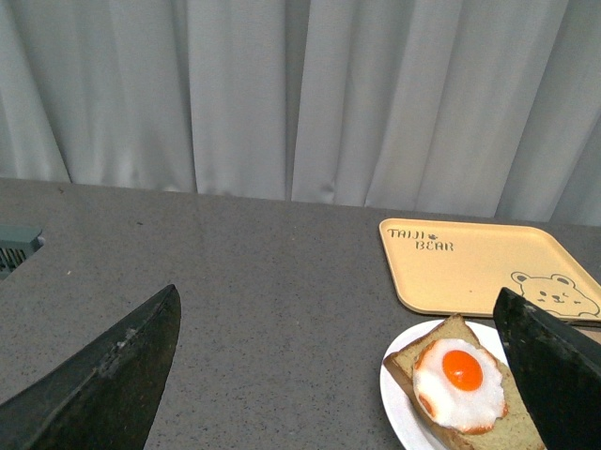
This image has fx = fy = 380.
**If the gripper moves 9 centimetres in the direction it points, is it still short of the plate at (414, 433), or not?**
yep

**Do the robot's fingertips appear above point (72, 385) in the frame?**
yep

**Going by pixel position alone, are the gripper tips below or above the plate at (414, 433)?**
above

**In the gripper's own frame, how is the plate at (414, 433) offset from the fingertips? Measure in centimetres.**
right by 9.4, then down by 26.4, then forward by 12.2

